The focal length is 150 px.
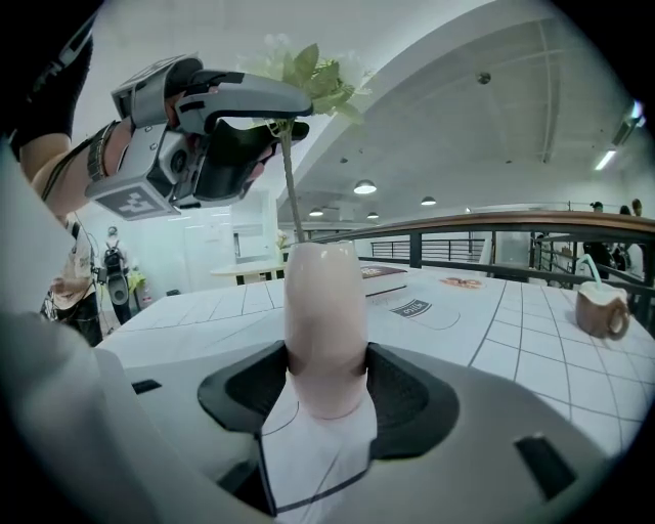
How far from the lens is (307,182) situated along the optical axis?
4426mm

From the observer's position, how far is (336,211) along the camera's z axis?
567.6 cm

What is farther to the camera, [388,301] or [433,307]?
[388,301]

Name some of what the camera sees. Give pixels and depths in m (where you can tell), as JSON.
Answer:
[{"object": "dark railing", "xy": [462, 227], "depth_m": 0.563}, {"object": "white arched ceiling", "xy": [492, 123]}]

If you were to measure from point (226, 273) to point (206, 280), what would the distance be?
2560 mm

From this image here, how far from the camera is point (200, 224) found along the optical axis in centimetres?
268.7

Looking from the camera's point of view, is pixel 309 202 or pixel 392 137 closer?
pixel 392 137

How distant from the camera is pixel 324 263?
83 mm

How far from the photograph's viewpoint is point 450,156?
281.0 centimetres

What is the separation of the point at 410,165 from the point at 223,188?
15.894ft

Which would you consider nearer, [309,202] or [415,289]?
[415,289]

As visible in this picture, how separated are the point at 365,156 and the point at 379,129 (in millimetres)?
878

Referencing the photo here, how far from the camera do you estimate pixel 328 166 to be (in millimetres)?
3646

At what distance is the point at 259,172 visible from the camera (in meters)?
0.135

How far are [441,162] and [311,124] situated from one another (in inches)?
145.01

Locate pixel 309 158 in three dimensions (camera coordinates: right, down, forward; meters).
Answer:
(-0.244, -1.444, 1.874)

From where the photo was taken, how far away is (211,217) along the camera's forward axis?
2796 mm

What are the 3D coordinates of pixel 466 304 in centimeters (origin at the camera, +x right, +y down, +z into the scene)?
(27.2, 8.1, 23.8)
